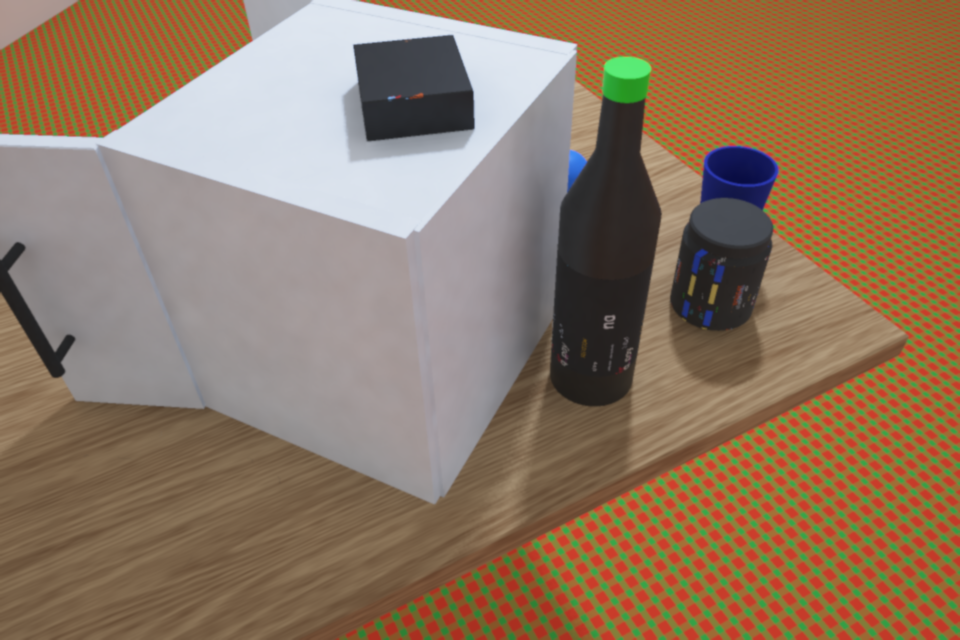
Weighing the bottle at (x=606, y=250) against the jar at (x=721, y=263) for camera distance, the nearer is the bottle.
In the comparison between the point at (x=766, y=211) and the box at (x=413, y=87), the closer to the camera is the box at (x=413, y=87).
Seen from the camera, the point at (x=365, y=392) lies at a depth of 22.3 inches.
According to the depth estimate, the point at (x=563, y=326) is 25.6 inches from the camera.
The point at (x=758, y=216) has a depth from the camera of 28.1 inches.
